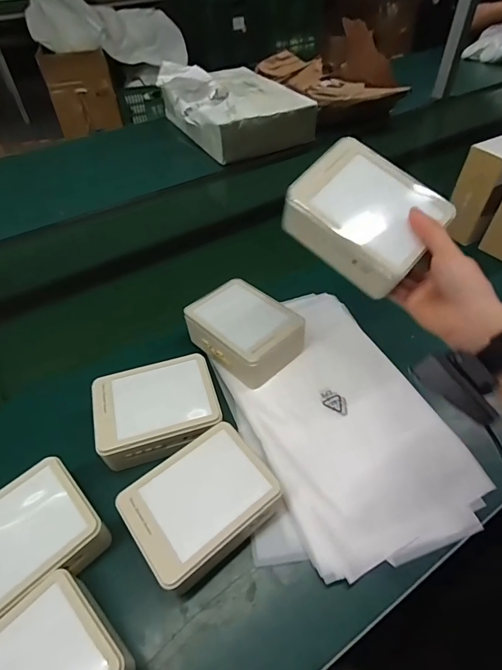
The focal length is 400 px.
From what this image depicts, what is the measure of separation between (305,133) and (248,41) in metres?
1.87

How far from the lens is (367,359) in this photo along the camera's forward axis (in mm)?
532

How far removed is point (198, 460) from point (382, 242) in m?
0.29

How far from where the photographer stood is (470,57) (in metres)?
1.47

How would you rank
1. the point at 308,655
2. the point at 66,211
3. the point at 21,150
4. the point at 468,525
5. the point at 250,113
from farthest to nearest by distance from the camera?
the point at 21,150
the point at 66,211
the point at 250,113
the point at 468,525
the point at 308,655

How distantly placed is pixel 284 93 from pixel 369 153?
728 mm

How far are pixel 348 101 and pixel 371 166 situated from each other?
2.592 feet

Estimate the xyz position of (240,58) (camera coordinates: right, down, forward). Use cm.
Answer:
(-6.5, -167.8, 239.8)

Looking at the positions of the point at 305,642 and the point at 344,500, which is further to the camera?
the point at 344,500

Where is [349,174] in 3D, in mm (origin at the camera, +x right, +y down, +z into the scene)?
(100, -161, 399)

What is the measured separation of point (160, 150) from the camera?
1.55 metres

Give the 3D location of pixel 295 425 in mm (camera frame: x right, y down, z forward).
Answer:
(54, 109, 477)

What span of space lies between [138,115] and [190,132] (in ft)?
5.26

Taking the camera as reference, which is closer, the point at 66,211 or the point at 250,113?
the point at 250,113

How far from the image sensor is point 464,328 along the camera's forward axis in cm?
34.1

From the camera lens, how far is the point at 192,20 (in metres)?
2.12

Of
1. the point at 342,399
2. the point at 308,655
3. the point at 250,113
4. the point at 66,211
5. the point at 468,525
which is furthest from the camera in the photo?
the point at 66,211

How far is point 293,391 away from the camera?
0.51 meters

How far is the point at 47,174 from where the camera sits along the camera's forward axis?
1.45 metres

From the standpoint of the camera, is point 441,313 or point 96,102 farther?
point 96,102

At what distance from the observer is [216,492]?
0.40 m

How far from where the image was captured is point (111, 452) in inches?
16.94

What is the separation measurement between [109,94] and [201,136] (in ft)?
4.99
